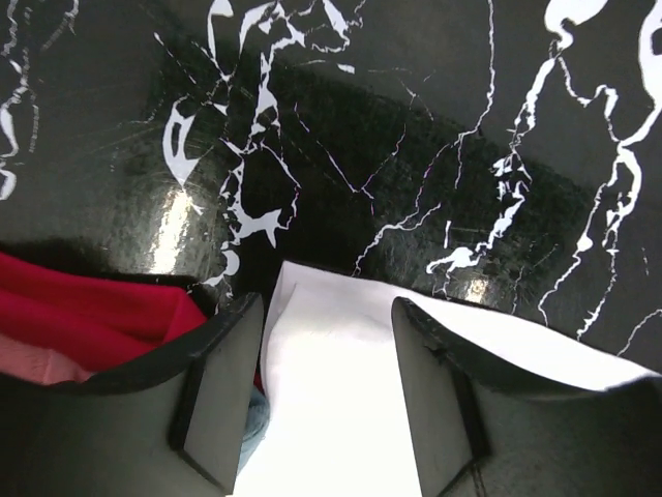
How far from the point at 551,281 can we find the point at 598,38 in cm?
9.6

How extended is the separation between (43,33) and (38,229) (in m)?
0.06

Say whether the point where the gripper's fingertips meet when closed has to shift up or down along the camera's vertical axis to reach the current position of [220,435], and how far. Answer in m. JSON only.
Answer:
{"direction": "down", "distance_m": 0.024}

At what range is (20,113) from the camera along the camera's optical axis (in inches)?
5.19

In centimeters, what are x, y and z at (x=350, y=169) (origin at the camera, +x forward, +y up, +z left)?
(15.1, 3.1, -0.7)

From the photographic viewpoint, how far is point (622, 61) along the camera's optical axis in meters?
0.15

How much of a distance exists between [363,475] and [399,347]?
94mm

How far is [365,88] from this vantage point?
5.68 inches

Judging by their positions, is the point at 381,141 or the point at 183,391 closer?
the point at 183,391

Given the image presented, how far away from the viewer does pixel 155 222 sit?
0.481 ft

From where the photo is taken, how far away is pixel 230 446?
0.10 metres

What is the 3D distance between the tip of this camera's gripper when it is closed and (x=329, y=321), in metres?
0.02

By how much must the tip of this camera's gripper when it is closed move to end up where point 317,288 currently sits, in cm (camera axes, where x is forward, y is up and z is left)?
(1.1, 0.5, 0.4)

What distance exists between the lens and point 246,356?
0.393ft

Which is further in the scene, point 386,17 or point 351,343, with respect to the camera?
point 351,343

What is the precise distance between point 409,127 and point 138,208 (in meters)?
0.10

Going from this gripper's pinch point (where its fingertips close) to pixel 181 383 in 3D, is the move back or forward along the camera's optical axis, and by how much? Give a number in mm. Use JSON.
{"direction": "back", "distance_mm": 79}

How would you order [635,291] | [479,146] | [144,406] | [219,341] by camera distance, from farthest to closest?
[635,291] > [479,146] > [219,341] > [144,406]

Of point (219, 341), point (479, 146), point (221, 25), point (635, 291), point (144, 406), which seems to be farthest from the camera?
point (635, 291)

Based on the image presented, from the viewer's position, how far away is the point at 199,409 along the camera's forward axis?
0.08 m

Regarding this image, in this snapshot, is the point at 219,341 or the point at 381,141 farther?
the point at 381,141

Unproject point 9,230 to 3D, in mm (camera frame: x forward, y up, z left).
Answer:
(141, 8, 114)

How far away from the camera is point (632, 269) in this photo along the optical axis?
17.9 cm

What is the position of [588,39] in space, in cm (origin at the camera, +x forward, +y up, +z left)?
(15.0, 8.0, -9.6)

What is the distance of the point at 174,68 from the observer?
13.4 cm

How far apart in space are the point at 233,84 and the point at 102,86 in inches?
1.68

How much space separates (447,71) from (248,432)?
0.15 meters
